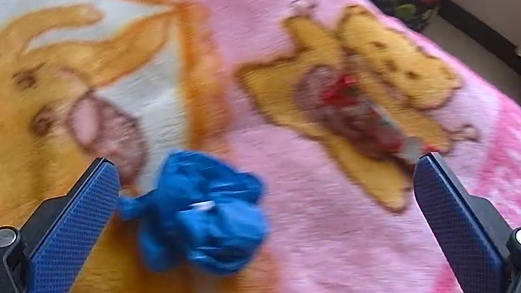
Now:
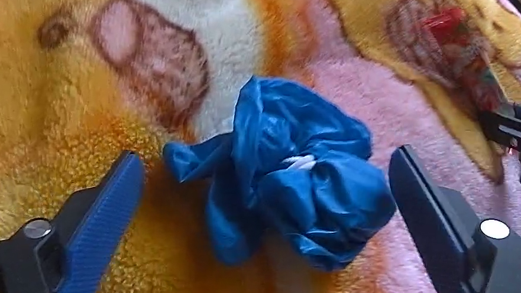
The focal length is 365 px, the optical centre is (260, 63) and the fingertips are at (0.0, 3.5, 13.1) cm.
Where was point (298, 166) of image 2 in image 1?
[199, 208]
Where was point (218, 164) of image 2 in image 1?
[147, 208]
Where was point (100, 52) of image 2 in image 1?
[74, 138]
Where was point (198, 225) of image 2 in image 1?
[136, 247]
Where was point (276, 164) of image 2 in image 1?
[184, 207]
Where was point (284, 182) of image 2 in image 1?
[186, 218]
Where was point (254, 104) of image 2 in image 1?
[170, 169]
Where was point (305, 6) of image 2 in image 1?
[223, 89]
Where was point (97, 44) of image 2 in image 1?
[72, 132]
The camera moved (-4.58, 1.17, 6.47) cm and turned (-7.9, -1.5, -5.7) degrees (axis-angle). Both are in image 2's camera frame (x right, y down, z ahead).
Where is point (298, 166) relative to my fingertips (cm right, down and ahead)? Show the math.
Same point in image 1: (199, 208)
Lens distortion: too large to triangulate
Depth by eye ≈ 11.4 cm
Right of the camera = (x − centre x) × depth / focal length = (298 − 260) × 11.4 / 365 = 1.2 cm
Down from the camera = (y − centre y) × depth / focal length = (166 − 63) × 11.4 / 365 = 3.2 cm
From the fingertips = (right, down, depth) − fingertips = (1.2, 3.2, 11.4) − (0.0, 3.5, 13.1) = (1.2, -0.3, -1.7) cm
If I closed now, would that point be between the fingertips? yes
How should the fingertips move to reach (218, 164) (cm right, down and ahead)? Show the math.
Same point in image 1: (147, 208)
Lens distortion: too large to triangulate
Depth by eye ≈ 11.2 cm
Right of the camera = (x − centre x) × depth / focal length = (218 − 260) × 11.2 / 365 = -1.3 cm
Down from the camera = (y − centre y) × depth / focal length = (164 − 63) × 11.2 / 365 = 3.1 cm
From the fingertips = (right, down, depth) − fingertips = (-1.3, 3.1, 11.2) − (0.0, 3.5, 13.1) = (-1.3, -0.4, -1.9) cm
If I closed now, would that point be between the fingertips? yes
